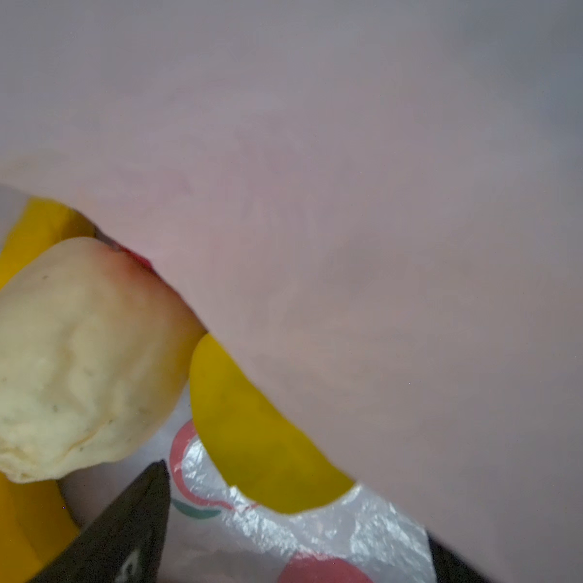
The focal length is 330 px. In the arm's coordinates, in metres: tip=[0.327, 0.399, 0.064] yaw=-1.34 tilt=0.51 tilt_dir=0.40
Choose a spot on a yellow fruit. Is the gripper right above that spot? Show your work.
Yellow fruit: at (267, 460)
Where the gripper would land: (306, 415)
Gap right in the image ≈ -0.008 m
Gap up in the image ≈ 0.004 m
Image right, in the arm's axes = (cos(yaw), sin(yaw)) = (cos(-1.34), sin(-1.34)) = (0.229, -0.973)
Image up, in the arm's axes = (-sin(yaw), cos(yaw)) = (0.973, 0.229)
Move = gap right · image right + gap up · image up = -0.008 · (0.229, -0.973) + 0.004 · (0.973, 0.229) = (0.002, 0.009) m
New position = tip + move = (0.327, 0.399) + (0.002, 0.009) = (0.329, 0.408) m
Distance to move = √(0.002² + 0.009²) = 0.009 m
Lined up (within 0.02 m)? 0.009 < 0.02, so yes
